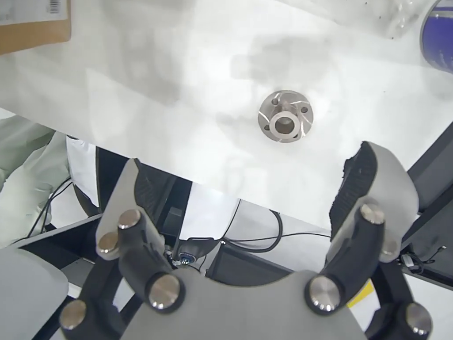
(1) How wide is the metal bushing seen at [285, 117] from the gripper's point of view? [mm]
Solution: around 57 mm
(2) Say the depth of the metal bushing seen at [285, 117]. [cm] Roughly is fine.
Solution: around 20 cm
